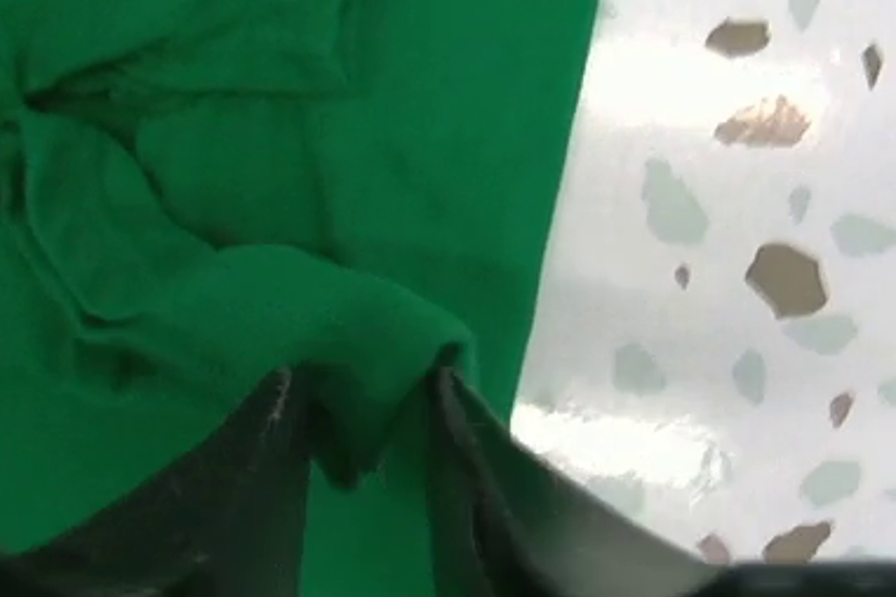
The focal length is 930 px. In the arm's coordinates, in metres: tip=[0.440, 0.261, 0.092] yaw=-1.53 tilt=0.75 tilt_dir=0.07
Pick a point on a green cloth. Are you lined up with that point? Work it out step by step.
Green cloth: pixel (85, 64)
Going straight down, the gripper lands at: (360, 387)
Error right in the image ≈ -0.060 m
Error up in the image ≈ 0.057 m
Image right, in the arm's axes = (cos(yaw), sin(yaw)) = (cos(-1.53), sin(-1.53)) = (0.041, -0.999)
Image up, in the arm's axes = (-sin(yaw), cos(yaw)) = (0.999, 0.041)
Move = error right × image right + error up × image up = -0.060 × (0.041, -0.999) + 0.057 × (0.999, 0.041) = (0.054, 0.062) m
New position = tip + move = (0.440, 0.261) + (0.054, 0.062) = (0.494, 0.323) m
Distance to move = √(0.054² + 0.062²) = 0.082 m
Lined up (within 0.02 m)? 0.082 ≥ 0.02, so no
